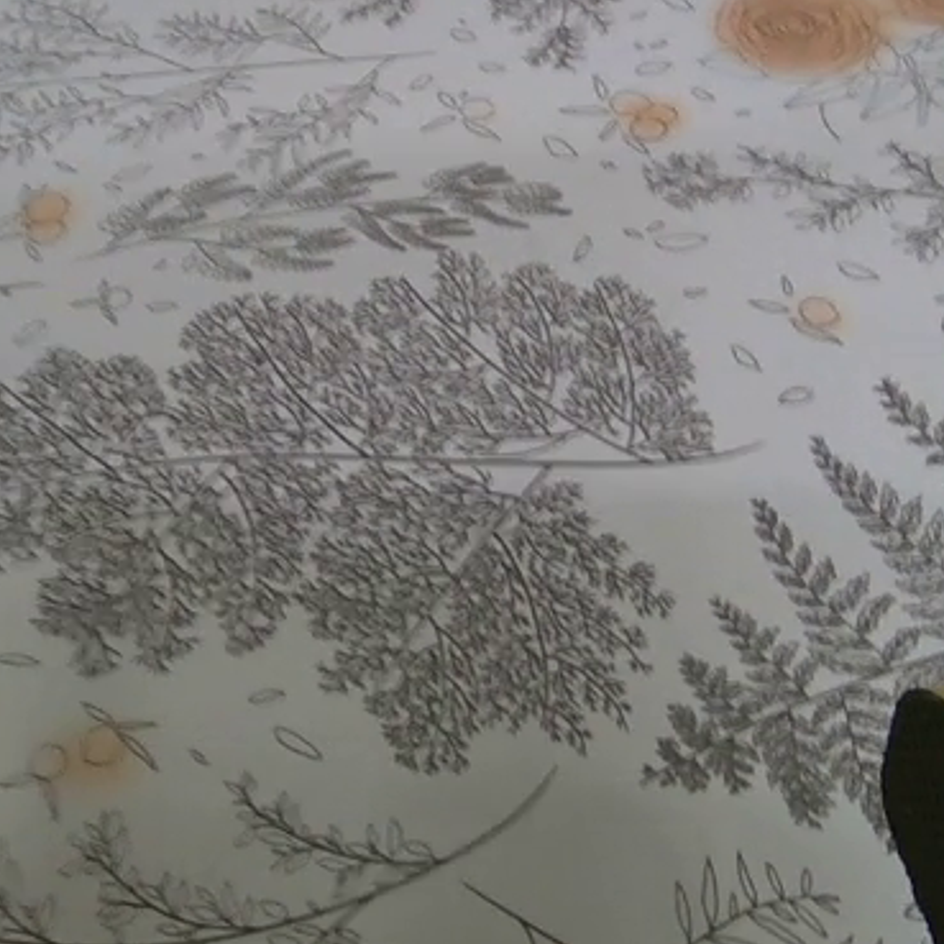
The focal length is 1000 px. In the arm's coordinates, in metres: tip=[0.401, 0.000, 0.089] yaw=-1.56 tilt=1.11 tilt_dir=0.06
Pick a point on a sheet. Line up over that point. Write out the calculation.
Sheet: pixel (395, 310)
Going straight down, the gripper lands at: (437, 886)
Gap right in the picture ≈ -0.004 m
Gap up in the picture ≈ 0.111 m
Picture right, in the arm's axes = (cos(yaw), sin(yaw)) = (cos(-1.56), sin(-1.56)) = (0.011, -1.000)
Picture up, in the arm's axes = (-sin(yaw), cos(yaw)) = (1.000, 0.011)
Move = gap right * picture right + gap up * picture up = -0.004 * (0.011, -1.000) + 0.111 * (1.000, 0.011) = (0.111, 0.005) m
New position = tip + move = (0.401, 0.000) + (0.111, 0.005) = (0.512, 0.005) m
Distance to move = sqrt(0.111^2 + 0.005^2) = 0.111 m
Lined up before moving (within 0.02 m)? 0.111 >= 0.02, so no
